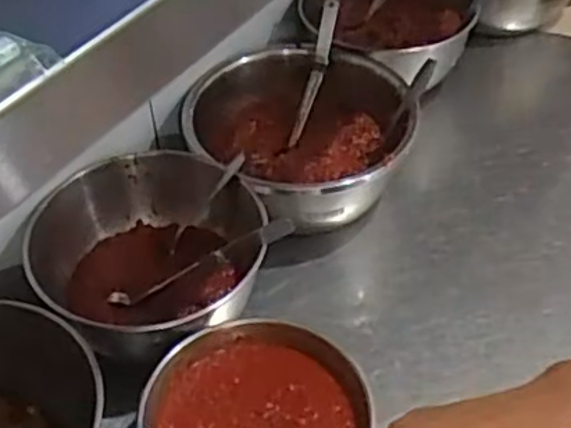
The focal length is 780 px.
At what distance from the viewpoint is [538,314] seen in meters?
0.73

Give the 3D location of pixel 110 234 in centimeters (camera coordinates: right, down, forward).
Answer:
(-17.6, 2.0, 77.8)

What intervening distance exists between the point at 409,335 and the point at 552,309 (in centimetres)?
13.1

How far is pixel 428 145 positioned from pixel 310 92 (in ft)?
0.49

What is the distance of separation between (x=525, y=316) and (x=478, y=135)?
0.27 metres

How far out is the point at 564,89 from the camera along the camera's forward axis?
38.29 inches

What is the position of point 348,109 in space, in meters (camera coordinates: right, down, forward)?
(0.069, -0.117, 0.876)

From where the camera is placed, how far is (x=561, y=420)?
1.272ft

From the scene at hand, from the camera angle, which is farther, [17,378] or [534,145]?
[534,145]

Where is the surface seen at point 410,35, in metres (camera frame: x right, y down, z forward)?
(0.150, -0.215, 0.941)

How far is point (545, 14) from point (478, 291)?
470 millimetres

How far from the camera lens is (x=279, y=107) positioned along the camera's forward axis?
0.94 m

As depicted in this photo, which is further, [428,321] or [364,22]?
[364,22]

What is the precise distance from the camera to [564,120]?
3.051 feet

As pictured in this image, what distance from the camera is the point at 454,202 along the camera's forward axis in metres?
0.85

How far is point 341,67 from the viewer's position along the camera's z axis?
87.4 cm

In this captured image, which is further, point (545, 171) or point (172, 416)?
point (545, 171)

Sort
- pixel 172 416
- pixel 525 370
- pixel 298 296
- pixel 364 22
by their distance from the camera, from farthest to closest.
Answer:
1. pixel 364 22
2. pixel 298 296
3. pixel 525 370
4. pixel 172 416

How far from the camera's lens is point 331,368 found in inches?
24.53

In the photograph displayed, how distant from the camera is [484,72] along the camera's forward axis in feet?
3.33

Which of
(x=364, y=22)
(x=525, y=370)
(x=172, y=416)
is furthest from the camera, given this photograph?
(x=364, y=22)

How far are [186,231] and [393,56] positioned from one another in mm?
306

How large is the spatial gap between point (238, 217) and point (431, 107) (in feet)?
1.05
